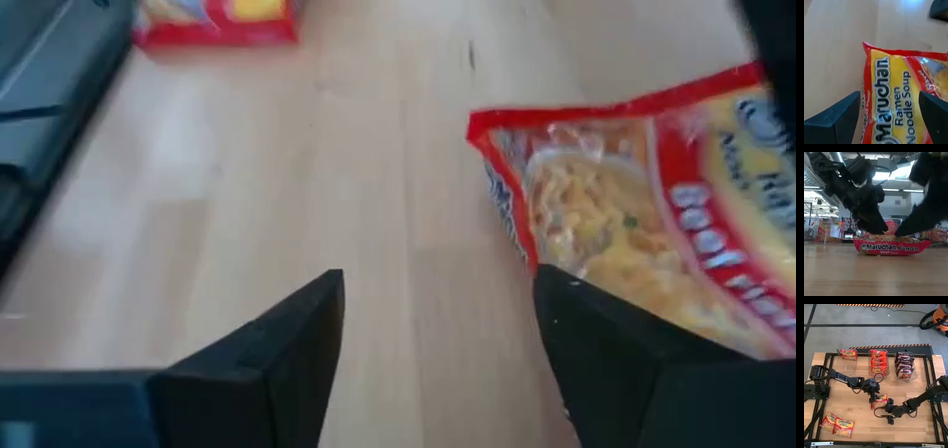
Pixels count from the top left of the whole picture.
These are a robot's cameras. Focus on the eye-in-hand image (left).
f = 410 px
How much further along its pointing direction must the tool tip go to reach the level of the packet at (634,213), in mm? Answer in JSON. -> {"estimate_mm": 21}
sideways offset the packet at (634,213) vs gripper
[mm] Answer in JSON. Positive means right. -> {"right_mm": 62}
